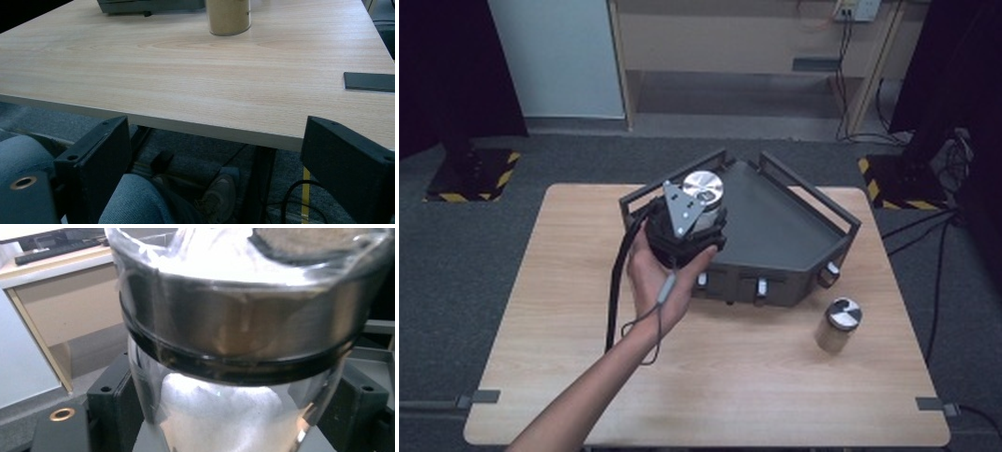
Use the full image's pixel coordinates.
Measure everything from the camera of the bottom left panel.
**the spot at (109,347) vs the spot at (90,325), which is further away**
The spot at (109,347)

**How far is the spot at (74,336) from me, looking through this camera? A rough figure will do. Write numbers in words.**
One hundred thirty-one centimetres

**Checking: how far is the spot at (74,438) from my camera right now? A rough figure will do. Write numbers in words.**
Six centimetres

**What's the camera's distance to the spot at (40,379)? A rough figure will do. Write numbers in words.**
One hundred thirty-four centimetres

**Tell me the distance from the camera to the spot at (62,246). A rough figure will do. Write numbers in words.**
One hundred thirty-four centimetres

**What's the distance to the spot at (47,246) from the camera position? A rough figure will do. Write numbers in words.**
One hundred thirty-nine centimetres

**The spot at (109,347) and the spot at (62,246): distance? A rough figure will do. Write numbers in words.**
Sixty-nine centimetres

